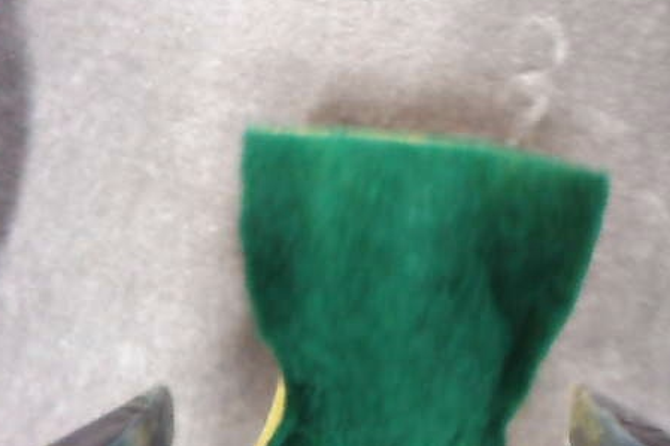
the sponge at <415, 264> lateral offset: 0.7 cm to the right
estimated depth of the sponge at <415, 264>: 11.4 cm
